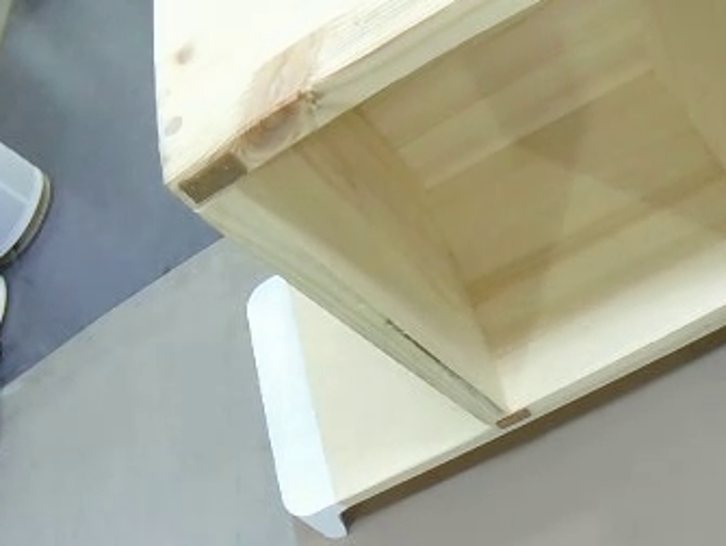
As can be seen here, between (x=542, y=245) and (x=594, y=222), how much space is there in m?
0.035

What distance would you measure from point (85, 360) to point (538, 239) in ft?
5.894

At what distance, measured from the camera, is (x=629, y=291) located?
0.431 m

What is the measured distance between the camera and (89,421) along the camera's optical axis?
1.925 m

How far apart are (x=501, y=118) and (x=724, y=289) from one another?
0.182 m

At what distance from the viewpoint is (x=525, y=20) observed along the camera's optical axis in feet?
1.443

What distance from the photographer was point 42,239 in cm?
241.7

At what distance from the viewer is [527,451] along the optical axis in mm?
492

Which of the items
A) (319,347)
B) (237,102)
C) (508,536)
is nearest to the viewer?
(237,102)

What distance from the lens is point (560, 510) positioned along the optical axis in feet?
1.522

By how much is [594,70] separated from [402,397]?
24.5 cm

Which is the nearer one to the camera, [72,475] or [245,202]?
[245,202]

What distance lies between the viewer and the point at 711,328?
1.385 ft

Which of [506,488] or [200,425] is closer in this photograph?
[506,488]

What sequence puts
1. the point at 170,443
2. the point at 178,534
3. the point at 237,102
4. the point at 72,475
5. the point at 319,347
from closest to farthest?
the point at 237,102 < the point at 319,347 < the point at 178,534 < the point at 170,443 < the point at 72,475

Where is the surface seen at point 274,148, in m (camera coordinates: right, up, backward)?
(-0.027, 0.038, -0.236)

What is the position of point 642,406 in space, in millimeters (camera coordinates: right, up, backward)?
(175, -83, -467)

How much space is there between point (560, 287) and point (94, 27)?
2952 mm

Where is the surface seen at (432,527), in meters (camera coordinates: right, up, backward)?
(0.044, -0.169, -0.503)

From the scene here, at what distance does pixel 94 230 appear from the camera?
2271 millimetres

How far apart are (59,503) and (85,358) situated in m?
0.393

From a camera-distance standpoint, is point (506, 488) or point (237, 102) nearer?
point (237, 102)

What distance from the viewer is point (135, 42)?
2.684 metres
